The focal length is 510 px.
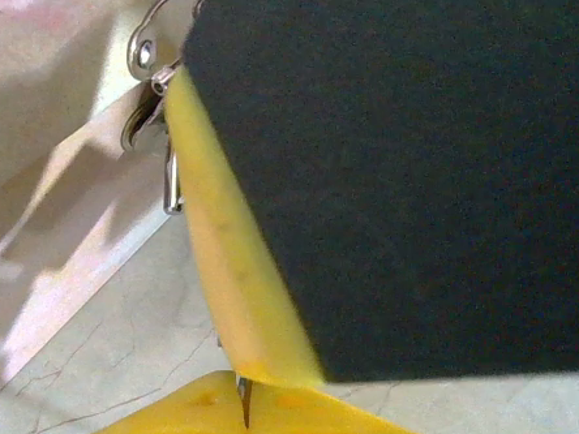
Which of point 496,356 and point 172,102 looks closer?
point 496,356

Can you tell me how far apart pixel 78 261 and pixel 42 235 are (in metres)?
0.03

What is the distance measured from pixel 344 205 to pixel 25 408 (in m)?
0.11

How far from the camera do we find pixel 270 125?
43 millimetres

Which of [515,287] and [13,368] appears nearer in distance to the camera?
[515,287]

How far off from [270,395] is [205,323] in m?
0.06

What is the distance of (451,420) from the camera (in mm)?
141

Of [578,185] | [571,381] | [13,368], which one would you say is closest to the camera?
[578,185]

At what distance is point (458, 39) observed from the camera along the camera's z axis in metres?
0.04

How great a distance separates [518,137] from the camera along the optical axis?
32mm

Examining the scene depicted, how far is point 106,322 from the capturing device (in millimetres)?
133

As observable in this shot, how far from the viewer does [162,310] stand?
13.9cm

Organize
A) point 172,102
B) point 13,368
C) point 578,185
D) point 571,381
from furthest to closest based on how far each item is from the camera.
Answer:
point 571,381 → point 13,368 → point 172,102 → point 578,185

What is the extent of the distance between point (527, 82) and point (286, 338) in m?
0.02

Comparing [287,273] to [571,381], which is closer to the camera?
[287,273]

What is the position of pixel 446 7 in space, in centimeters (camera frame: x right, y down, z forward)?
(1.1, -1.4, 3.5)

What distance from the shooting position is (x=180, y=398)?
0.262 feet

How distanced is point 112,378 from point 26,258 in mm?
47

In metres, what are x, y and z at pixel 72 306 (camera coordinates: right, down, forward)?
(-0.056, 0.023, 0.127)

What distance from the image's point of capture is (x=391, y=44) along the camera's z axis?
0.04 meters

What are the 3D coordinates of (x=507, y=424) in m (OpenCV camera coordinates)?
(0.059, 0.056, 0.144)

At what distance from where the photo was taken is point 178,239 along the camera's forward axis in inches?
5.95
